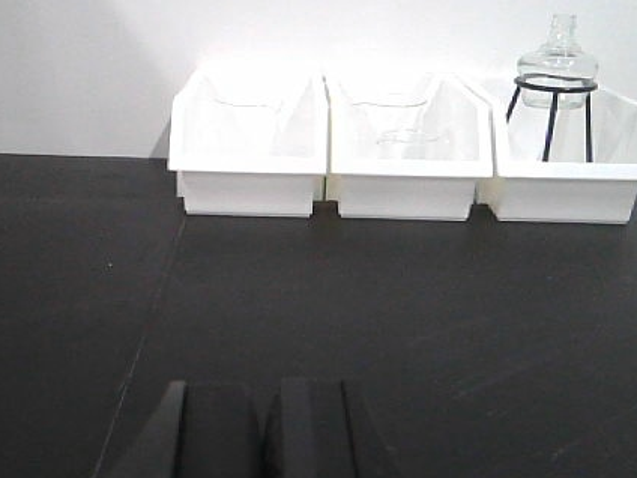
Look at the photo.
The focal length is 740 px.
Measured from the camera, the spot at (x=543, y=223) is 74.9 cm away.
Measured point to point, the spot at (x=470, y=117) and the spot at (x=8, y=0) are 52.3 cm apart.
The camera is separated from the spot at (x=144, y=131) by 89.7 cm.
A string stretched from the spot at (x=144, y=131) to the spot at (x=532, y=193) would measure 45.5 cm.
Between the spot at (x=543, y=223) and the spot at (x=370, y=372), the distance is 34.3 cm.
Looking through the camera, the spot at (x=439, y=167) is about 70.7 cm away.
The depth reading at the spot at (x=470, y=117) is 75.7 cm.
